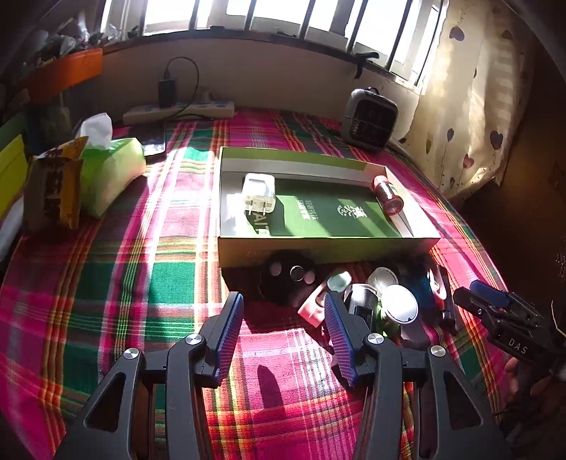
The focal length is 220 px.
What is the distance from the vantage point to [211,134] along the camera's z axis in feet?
1.076

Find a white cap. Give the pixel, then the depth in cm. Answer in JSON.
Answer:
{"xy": [399, 302], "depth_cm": 14.0}

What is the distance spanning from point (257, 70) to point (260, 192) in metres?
0.434

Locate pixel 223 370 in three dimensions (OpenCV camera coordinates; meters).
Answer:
(-0.023, 0.051, 0.072)

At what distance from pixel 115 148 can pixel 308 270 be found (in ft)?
0.750

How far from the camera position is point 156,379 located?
60mm

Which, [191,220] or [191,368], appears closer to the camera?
[191,368]

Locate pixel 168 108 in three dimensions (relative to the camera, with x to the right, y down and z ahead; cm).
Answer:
(-23.9, -27.9, 35.4)

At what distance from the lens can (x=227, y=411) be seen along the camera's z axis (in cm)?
9.9

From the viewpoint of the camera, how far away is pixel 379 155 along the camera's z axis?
436 millimetres

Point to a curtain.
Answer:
(470, 99)

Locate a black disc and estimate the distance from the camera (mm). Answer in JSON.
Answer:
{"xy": [286, 279], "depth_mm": 150}

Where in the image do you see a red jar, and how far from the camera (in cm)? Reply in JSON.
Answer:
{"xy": [387, 195], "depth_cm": 25.2}

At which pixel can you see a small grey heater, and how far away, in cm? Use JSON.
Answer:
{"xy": [370, 118], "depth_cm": 38.4}

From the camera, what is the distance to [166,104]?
355mm

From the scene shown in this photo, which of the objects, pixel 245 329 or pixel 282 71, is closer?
pixel 245 329

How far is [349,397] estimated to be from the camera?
0.116 metres

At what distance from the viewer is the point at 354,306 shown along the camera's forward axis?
14.5cm

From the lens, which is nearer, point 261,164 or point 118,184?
point 118,184

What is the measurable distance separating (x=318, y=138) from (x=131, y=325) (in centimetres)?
43.3

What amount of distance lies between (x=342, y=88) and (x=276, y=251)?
56.6cm

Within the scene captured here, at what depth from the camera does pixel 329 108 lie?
530mm

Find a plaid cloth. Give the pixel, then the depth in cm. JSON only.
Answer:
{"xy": [141, 283], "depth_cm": 14.1}
